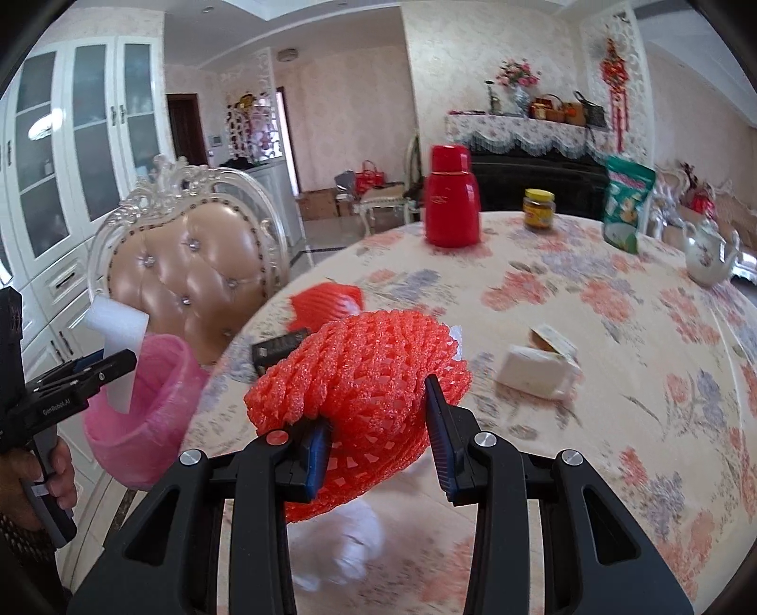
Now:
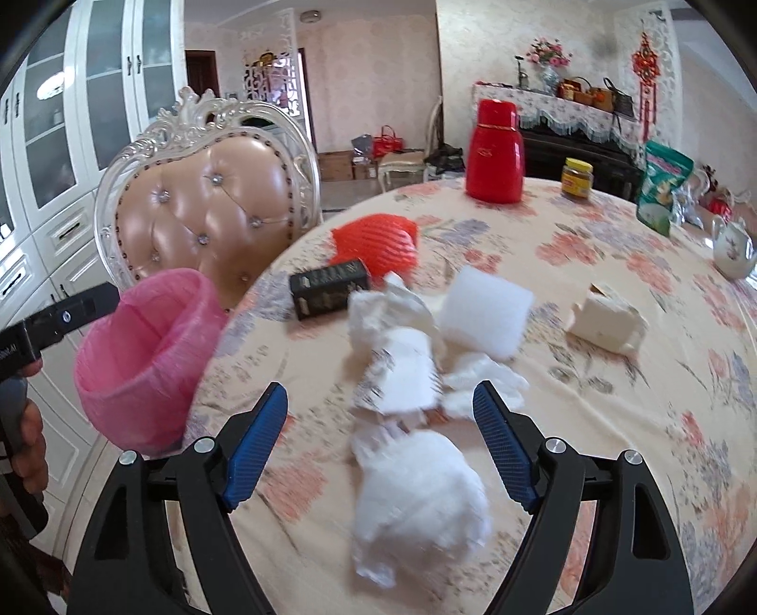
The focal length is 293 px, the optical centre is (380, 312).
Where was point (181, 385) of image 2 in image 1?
[171, 436]
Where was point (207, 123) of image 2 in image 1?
[182, 190]
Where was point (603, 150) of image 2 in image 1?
[580, 165]
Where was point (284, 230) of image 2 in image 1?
[258, 289]
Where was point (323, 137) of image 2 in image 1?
[307, 175]
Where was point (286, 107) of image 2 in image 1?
[268, 148]
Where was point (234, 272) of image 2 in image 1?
[216, 328]
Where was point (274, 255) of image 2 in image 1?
[250, 314]
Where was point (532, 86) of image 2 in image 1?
[504, 109]
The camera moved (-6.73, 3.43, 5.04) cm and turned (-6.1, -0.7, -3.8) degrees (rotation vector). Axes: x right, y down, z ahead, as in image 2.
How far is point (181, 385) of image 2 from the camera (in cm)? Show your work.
In image 1: (171, 436)
Lens distortion: too large to triangulate
Estimated depth: about 23.2 cm
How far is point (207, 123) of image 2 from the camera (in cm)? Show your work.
In image 1: (182, 190)
Lens distortion: too large to triangulate
Estimated depth: about 44.8 cm
